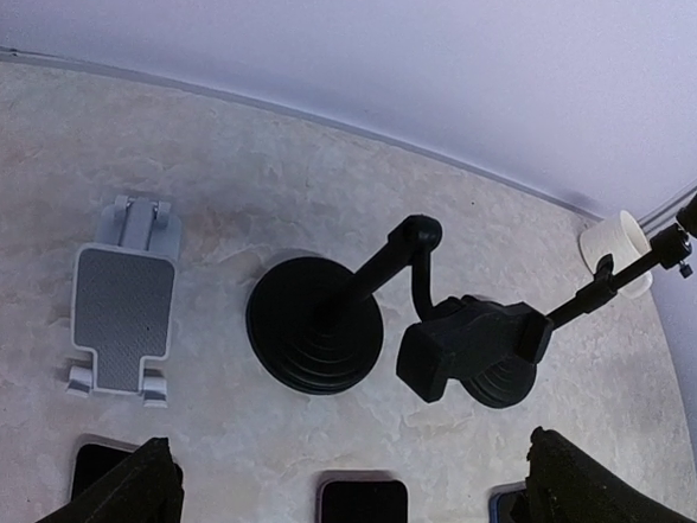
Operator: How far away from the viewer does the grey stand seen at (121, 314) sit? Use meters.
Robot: 0.227 m.
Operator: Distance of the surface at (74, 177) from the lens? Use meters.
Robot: 0.291 m.
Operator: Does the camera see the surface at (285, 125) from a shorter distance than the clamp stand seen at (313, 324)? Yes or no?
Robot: No.
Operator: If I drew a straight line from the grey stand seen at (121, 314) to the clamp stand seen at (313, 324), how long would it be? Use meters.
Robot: 0.141 m.
